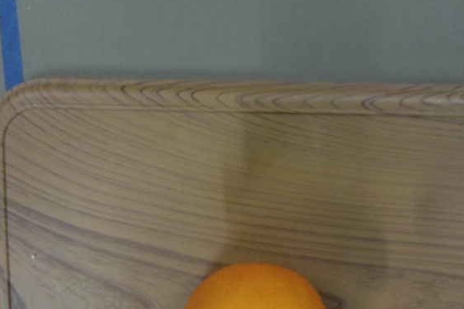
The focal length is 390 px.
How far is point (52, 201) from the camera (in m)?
0.193
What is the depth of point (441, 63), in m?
0.190
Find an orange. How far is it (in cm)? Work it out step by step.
Pixel: (250, 291)
Opposite edges: (194, 292), (316, 292)
Span in pixels = 316 − 194 = 122 px
True span ≈ 5.4 cm
Depth = focal length × true span ÷ span in pixels = 390 × 5.4 ÷ 122 = 17.3 cm
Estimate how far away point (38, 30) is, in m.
0.196
